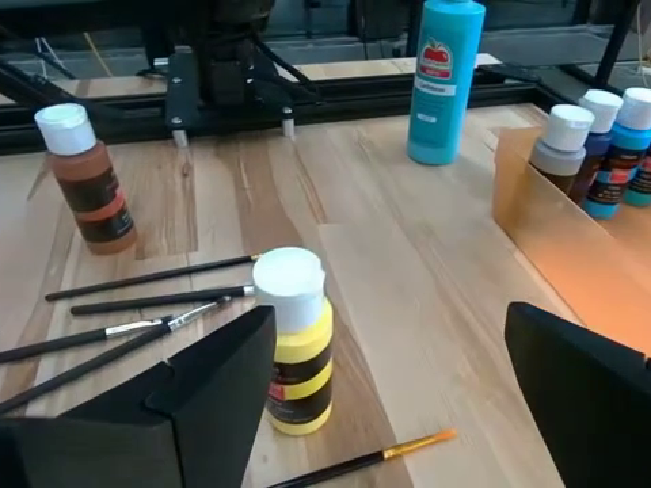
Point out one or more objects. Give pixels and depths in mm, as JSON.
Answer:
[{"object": "bottles", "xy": [606, 143], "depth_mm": 302}]

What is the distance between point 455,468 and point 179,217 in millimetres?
266

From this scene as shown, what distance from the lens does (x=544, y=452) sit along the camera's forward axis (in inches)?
8.24

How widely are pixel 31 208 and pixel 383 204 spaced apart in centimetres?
28.4

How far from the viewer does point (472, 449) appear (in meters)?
0.212

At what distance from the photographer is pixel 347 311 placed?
0.281 m

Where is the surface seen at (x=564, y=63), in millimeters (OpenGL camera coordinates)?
(1824, 1381, -3197)

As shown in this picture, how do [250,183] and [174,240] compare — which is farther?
[250,183]

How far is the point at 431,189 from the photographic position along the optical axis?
38.7 cm

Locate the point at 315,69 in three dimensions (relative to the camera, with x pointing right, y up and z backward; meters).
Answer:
(-0.013, 0.235, -0.593)

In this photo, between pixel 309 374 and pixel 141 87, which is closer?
pixel 309 374

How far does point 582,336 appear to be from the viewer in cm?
8.0

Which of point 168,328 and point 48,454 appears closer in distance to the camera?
point 48,454

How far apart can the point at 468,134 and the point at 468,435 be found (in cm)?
34.0

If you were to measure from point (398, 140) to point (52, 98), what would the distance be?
328 mm

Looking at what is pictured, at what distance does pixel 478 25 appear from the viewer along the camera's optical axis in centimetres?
34.4

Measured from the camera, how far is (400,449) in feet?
0.692

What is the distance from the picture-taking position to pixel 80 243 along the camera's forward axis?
33.4 centimetres
